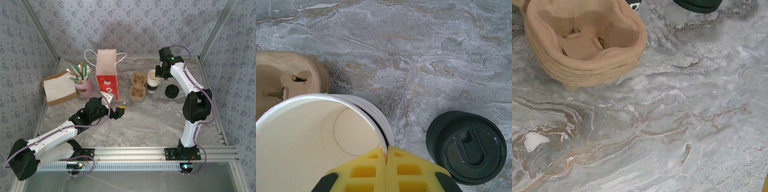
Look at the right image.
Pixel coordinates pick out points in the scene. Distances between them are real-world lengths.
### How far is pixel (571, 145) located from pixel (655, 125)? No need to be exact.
Approx. 91 millimeters

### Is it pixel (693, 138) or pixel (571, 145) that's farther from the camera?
Pixel (693, 138)

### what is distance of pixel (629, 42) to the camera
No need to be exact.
Approx. 292 millimeters

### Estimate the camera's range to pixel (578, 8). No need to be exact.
Approx. 303 millimeters

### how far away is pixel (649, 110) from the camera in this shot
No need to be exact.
Approx. 323 millimeters

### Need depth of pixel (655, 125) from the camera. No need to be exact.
Approx. 315 millimeters

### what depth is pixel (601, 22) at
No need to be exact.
Approx. 316 millimeters

